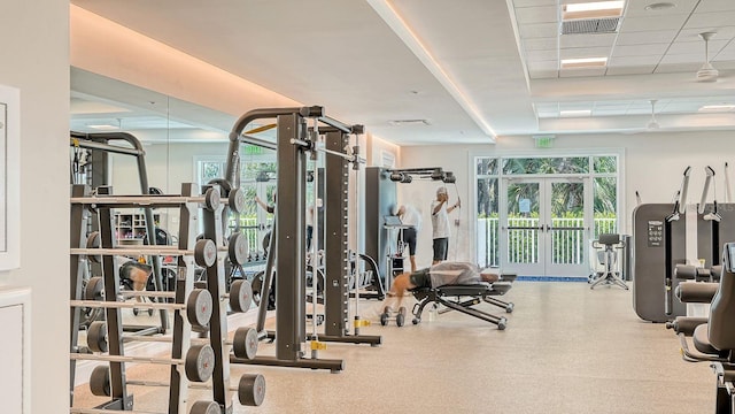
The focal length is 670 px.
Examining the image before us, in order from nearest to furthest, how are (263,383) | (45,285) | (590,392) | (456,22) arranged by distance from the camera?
(45,285), (263,383), (590,392), (456,22)

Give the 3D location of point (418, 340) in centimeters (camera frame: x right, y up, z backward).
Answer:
(46, -122, -611)

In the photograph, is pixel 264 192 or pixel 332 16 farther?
pixel 264 192

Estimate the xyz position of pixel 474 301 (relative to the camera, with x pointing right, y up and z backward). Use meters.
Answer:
(1.15, -1.02, -7.21)

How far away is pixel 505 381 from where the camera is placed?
4.61m

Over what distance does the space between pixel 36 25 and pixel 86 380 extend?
3.99 metres

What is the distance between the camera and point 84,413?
3.00 meters

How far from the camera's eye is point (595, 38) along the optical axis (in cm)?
659

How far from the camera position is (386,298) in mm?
7926

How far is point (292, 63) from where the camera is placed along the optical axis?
5.93 m

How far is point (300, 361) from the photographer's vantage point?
4.84 meters

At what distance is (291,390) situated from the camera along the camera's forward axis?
437 centimetres

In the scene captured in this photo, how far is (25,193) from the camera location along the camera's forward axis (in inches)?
44.2

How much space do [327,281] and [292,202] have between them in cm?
111

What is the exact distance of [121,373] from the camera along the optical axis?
353 cm

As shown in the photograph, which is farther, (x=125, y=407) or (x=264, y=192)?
(x=264, y=192)

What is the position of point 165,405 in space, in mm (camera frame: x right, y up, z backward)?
(-1210, -1189, -4039)

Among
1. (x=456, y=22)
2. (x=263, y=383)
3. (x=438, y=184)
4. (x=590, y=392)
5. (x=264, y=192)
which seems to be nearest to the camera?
(x=263, y=383)

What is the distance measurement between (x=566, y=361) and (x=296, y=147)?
2651mm

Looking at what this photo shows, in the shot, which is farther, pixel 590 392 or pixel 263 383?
pixel 590 392

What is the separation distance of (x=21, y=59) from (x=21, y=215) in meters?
0.26

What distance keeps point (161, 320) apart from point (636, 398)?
3.70 meters

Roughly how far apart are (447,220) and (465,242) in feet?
7.81
